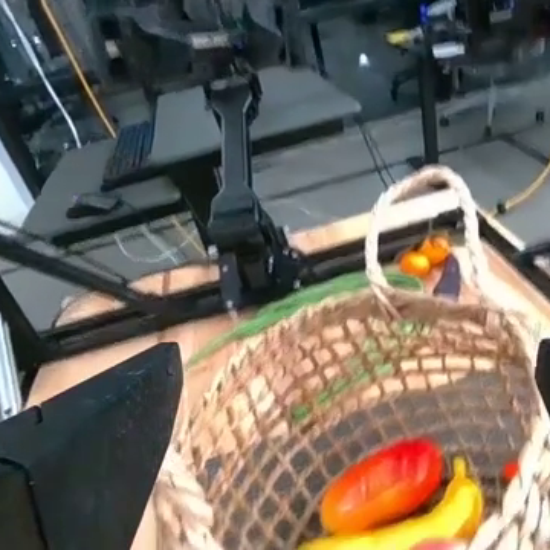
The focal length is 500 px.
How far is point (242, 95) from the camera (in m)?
0.756
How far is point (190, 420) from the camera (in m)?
0.352
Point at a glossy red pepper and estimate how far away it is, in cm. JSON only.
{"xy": [387, 486], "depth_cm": 40.0}
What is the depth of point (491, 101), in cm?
340.1
